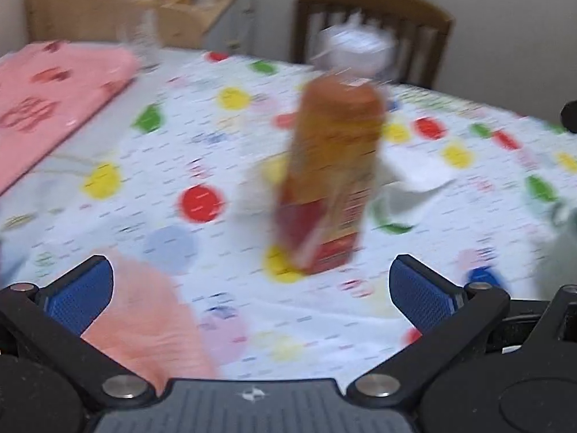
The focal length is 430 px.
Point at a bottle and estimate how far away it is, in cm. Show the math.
Location: (328, 184)
Endpoints: (293, 140), (376, 159)
Apparent size = √((376 − 293)² + (159 − 140)²) = 85 px
Physical size ≈ 5.8 cm
Distance from the camera = focal length × physical size / apparent size = 430 × 5.8 / 85 = 29.3 cm
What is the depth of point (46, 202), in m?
0.377
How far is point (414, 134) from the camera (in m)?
0.530
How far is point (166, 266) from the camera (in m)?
0.334
